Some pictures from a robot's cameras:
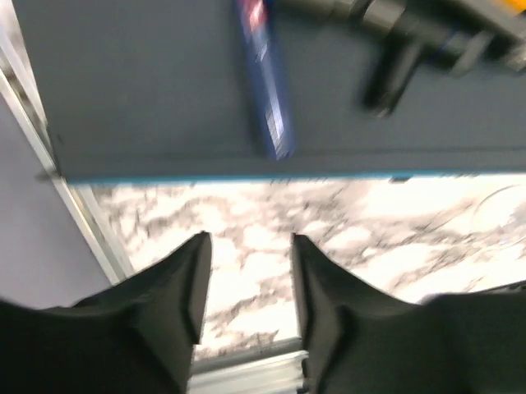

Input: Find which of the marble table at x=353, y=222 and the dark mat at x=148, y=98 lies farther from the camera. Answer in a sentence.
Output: Looking at the marble table at x=353, y=222 and the dark mat at x=148, y=98, the one further back is the marble table.
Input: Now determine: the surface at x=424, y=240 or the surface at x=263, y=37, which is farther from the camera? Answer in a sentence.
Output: When the surface at x=424, y=240 and the surface at x=263, y=37 are compared by camera distance, the farther is the surface at x=424, y=240.
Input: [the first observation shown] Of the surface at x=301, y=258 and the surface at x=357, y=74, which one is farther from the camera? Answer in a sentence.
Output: For the surface at x=357, y=74 versus the surface at x=301, y=258, the deeper object is the surface at x=357, y=74.
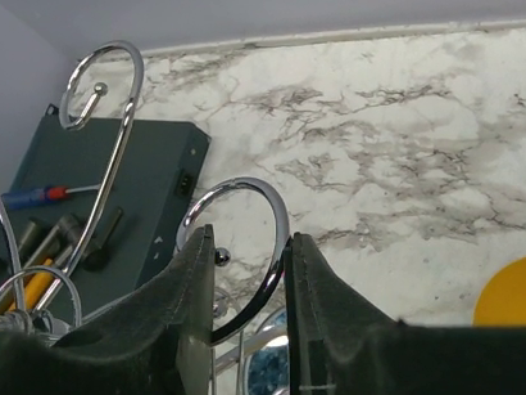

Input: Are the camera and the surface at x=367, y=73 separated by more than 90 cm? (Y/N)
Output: N.
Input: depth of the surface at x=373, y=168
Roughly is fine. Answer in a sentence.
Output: The surface at x=373, y=168 appears at a camera distance of 51 cm.
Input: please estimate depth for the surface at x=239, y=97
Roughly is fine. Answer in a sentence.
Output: From the lens, the surface at x=239, y=97 is about 64 cm away.
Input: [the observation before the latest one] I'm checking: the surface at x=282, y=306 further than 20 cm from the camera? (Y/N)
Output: Y.
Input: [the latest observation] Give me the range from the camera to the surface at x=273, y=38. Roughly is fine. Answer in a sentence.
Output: The surface at x=273, y=38 lies at roughly 65 cm from the camera.
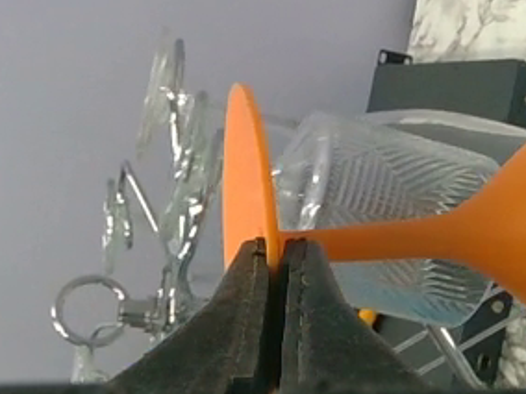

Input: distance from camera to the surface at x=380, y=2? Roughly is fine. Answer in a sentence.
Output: The range from the camera to the surface at x=380, y=2 is 91 cm.
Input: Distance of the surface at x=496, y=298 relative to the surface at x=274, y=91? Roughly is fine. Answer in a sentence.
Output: Measured point to point, the surface at x=274, y=91 and the surface at x=496, y=298 are 40 cm apart.
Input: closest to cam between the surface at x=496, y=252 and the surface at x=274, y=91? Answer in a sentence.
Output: Out of the surface at x=496, y=252 and the surface at x=274, y=91, closest to the camera is the surface at x=496, y=252.
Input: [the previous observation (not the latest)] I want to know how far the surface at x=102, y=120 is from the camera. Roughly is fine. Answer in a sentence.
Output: The camera is separated from the surface at x=102, y=120 by 67 cm.
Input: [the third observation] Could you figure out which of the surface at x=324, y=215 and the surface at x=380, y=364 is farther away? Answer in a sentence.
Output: Of the surface at x=324, y=215 and the surface at x=380, y=364, the one with the larger depth is the surface at x=324, y=215.
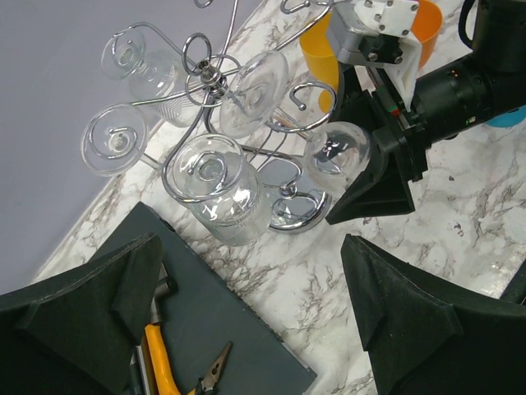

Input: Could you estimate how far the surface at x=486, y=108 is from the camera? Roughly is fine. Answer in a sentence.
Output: The range from the camera to the surface at x=486, y=108 is 25 cm.
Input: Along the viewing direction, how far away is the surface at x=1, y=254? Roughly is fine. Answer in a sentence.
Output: From where the picture was taken, the surface at x=1, y=254 is about 64 cm away.
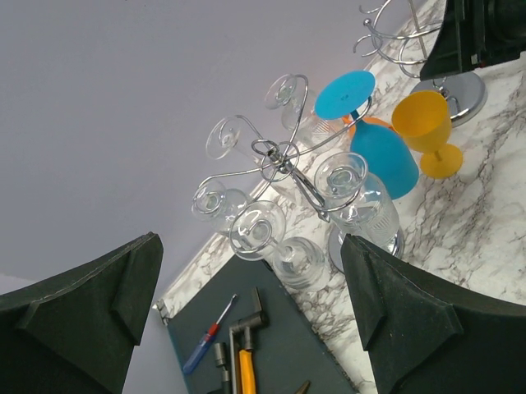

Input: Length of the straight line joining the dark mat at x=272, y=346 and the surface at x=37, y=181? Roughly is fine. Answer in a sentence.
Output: distance from the dark mat at x=272, y=346 to the surface at x=37, y=181 is roughly 54 cm
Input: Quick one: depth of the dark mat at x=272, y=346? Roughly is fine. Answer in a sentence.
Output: Relative to the camera, the dark mat at x=272, y=346 sits at a depth of 60 cm.
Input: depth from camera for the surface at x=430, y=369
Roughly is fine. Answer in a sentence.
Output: The surface at x=430, y=369 has a depth from the camera of 7 cm.
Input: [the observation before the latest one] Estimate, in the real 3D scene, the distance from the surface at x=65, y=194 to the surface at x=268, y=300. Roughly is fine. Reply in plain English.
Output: Straight-line distance, the surface at x=65, y=194 to the surface at x=268, y=300: 49 cm.
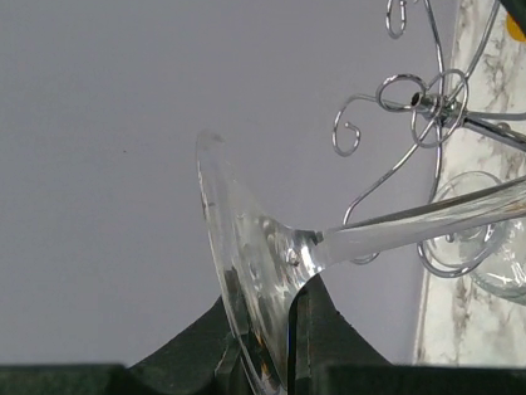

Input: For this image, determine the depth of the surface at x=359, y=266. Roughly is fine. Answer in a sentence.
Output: Seen from the camera, the surface at x=359, y=266 lies at a depth of 76 cm.
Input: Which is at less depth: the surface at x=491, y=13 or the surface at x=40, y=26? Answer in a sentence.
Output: Of the surface at x=491, y=13 and the surface at x=40, y=26, the one in front from the camera's view is the surface at x=40, y=26.
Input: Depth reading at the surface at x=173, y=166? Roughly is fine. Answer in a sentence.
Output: The camera sees the surface at x=173, y=166 at a depth of 67 cm.
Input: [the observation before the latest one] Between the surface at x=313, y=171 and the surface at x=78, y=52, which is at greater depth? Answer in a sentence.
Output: Ranking the surface at x=313, y=171 and the surface at x=78, y=52 by depth, the farther comes out as the surface at x=313, y=171.
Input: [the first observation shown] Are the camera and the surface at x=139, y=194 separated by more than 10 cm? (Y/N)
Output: Y.
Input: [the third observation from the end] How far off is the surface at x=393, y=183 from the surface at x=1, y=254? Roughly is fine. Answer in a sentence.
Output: The distance from the surface at x=1, y=254 to the surface at x=393, y=183 is 75 cm.
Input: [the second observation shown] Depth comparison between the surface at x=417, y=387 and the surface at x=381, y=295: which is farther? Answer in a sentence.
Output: In terms of distance to the camera, between the surface at x=417, y=387 and the surface at x=381, y=295 the larger belongs to the surface at x=381, y=295.
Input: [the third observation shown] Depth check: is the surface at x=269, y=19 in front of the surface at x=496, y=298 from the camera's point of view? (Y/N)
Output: N.
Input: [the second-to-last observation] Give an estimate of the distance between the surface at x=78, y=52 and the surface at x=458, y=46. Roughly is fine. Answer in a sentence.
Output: A straight line from the surface at x=78, y=52 to the surface at x=458, y=46 would be 56 cm long.
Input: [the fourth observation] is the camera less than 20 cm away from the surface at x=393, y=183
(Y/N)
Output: N.
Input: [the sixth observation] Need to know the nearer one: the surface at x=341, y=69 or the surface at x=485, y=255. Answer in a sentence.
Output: Comparing how far the surface at x=341, y=69 and the surface at x=485, y=255 are from the camera, the nearer is the surface at x=485, y=255.
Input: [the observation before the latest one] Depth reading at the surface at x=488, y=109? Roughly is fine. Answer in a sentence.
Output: The z-distance from the camera to the surface at x=488, y=109 is 62 cm.
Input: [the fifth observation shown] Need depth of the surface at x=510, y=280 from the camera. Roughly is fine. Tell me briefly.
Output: The surface at x=510, y=280 sits 48 cm from the camera.
